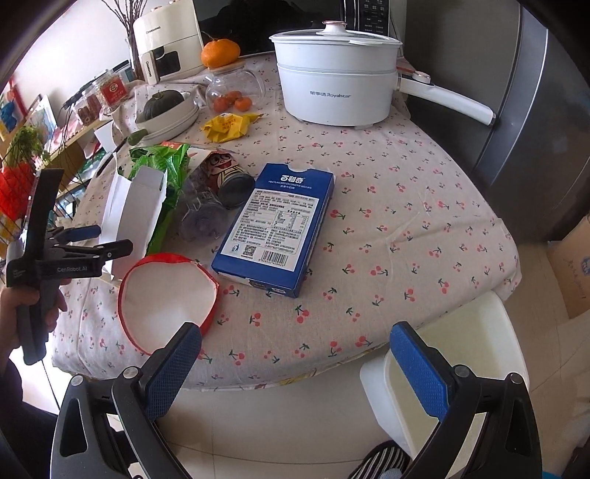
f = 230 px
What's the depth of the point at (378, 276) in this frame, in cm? 22 cm
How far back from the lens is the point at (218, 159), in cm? 26 cm
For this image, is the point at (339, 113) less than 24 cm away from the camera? No
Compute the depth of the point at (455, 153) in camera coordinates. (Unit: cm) 43 cm
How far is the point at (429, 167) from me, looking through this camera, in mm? 298 mm
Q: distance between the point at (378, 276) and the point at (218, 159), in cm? 24 cm
